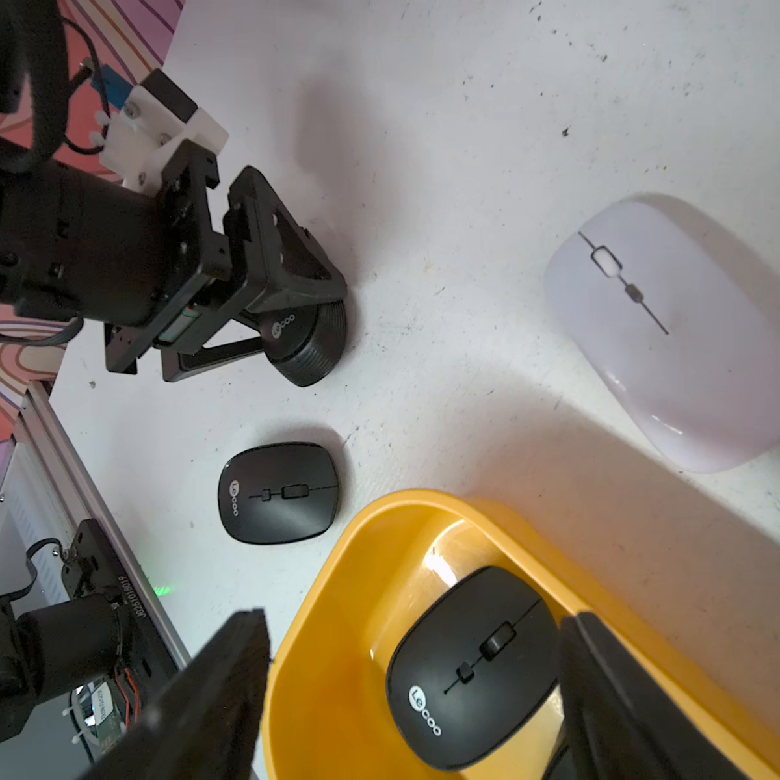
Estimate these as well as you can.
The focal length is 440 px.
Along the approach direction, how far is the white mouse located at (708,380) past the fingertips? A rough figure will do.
About 10 cm along the axis.
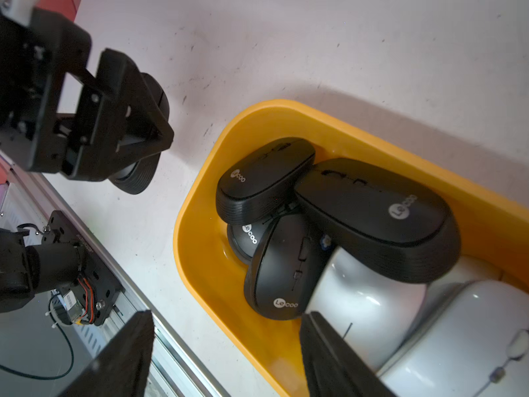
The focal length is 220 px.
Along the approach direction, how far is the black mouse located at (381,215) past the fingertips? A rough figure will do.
About 5 cm along the axis.
